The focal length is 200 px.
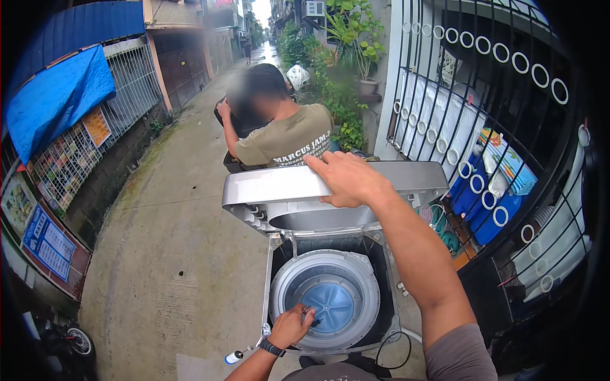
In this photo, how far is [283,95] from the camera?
0.658 meters

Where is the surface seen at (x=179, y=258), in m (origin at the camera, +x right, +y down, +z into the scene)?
(-1.177, 0.671, 1.612)

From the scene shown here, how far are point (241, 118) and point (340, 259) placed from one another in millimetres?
980

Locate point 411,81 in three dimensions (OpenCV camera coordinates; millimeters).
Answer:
(729, -703, 953)

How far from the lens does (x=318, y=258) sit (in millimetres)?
838

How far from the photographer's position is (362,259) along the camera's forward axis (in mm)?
797

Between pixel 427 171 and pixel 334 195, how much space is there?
0.760m

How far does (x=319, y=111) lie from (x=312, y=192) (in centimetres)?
48.8

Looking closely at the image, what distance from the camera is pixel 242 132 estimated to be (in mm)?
1291

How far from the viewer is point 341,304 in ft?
3.418

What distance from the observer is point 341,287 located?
1.095m

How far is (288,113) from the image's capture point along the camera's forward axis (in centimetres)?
69.2

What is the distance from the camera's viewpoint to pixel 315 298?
109.1cm

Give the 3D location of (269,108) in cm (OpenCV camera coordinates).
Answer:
(-10.6, -31.2, 69.4)

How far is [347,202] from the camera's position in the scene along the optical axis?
319mm

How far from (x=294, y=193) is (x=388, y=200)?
0.618 ft

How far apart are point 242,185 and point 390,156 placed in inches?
63.04
